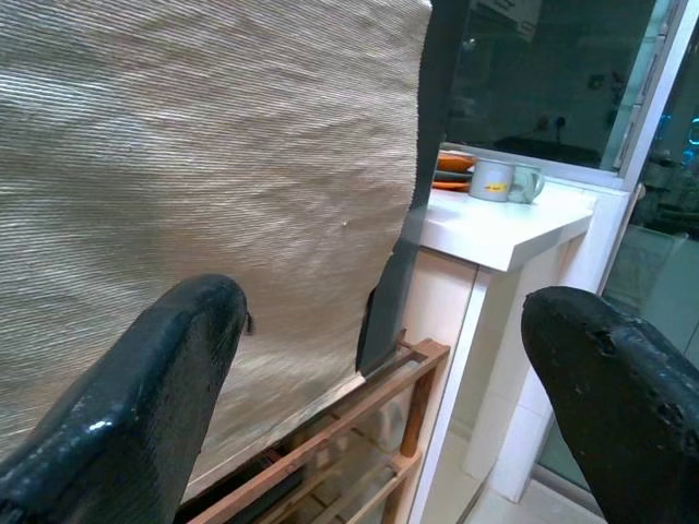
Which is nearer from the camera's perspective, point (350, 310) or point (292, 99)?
point (292, 99)

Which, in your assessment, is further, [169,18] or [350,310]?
[350,310]

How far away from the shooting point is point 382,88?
0.31m

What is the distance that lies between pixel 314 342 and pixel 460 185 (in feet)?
2.23

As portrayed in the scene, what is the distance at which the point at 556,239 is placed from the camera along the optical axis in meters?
0.76

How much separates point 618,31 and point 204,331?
3.949 ft

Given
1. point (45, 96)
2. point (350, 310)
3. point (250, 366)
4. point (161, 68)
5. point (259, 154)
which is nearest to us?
point (45, 96)

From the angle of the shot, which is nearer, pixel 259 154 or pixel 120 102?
pixel 120 102

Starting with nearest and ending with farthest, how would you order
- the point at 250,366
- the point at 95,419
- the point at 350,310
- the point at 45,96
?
the point at 95,419, the point at 45,96, the point at 250,366, the point at 350,310

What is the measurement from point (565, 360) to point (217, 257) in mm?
201

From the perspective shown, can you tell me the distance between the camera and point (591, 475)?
7.9 cm

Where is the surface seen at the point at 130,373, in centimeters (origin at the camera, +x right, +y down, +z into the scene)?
(-3.0, 1.6, 6.1)

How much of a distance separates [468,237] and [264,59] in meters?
0.40

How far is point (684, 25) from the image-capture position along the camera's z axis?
0.83m

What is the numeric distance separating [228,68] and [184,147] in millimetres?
46

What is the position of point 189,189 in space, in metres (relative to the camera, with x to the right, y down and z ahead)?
(-0.079, -0.034, 0.221)

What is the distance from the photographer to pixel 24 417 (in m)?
0.20

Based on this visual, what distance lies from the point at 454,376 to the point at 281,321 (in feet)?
1.28

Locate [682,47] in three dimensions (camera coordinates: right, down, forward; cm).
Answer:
(63.8, -39.7, 84.1)

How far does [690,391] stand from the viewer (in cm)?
6.0

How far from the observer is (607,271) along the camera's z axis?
968 millimetres

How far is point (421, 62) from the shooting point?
372mm

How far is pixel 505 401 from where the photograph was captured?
3.103ft
